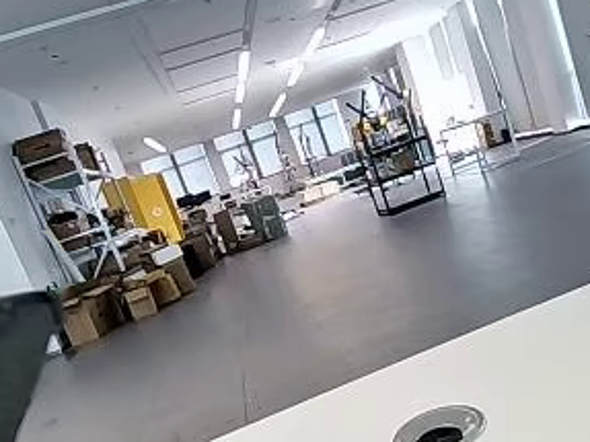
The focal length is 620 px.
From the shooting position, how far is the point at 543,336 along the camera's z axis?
53.4 cm

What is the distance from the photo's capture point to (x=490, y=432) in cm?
39.0

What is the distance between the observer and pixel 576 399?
0.386 metres

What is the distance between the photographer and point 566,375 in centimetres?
43.0

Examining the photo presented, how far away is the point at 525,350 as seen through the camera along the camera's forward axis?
1.686 feet

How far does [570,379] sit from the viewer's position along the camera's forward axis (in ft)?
1.392

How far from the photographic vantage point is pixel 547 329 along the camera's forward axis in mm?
542

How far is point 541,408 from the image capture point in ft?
1.295
